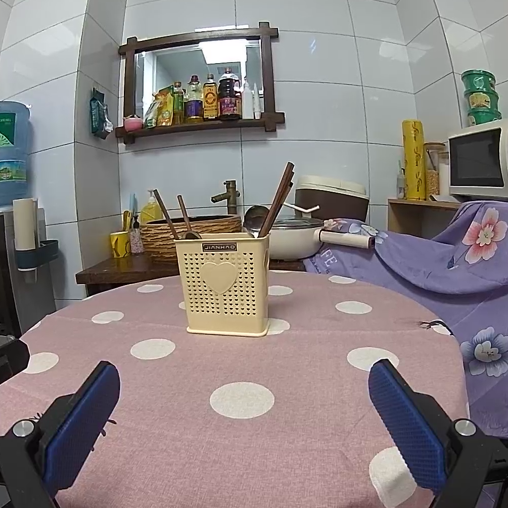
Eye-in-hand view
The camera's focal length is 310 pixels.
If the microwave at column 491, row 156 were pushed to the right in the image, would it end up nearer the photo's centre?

no

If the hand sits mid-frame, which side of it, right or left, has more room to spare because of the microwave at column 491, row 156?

left

